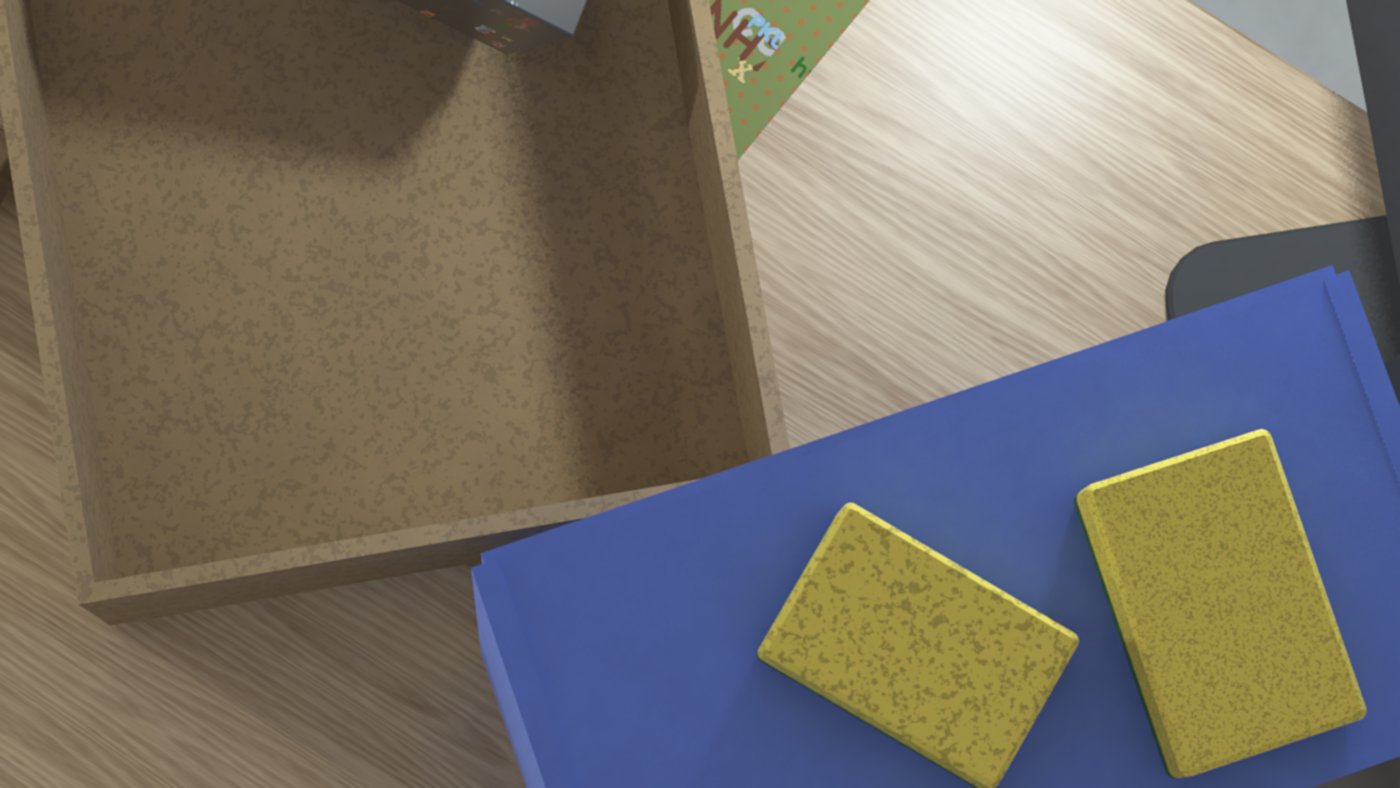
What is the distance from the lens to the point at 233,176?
1609mm

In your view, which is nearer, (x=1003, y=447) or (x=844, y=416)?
(x=1003, y=447)

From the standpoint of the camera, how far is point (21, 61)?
1.528 meters

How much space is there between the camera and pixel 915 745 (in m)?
1.133

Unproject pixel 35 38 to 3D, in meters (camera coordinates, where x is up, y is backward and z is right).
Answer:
(0.161, -1.611, -0.300)

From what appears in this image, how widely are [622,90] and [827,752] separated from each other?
1.767ft

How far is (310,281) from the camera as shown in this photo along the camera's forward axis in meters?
1.604

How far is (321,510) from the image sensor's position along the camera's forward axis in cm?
159.0

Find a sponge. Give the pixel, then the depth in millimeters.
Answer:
[1219,604], 1141 millimeters

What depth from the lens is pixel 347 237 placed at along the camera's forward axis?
160.8 centimetres

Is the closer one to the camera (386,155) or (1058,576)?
(1058,576)

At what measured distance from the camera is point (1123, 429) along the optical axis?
3.854 ft

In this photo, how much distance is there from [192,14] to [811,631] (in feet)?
1.994

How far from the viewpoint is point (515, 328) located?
1.606 metres

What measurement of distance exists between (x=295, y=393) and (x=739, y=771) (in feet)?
1.639

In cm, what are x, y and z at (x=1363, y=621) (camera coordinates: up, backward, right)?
(-7.5, -117.0, 21.8)
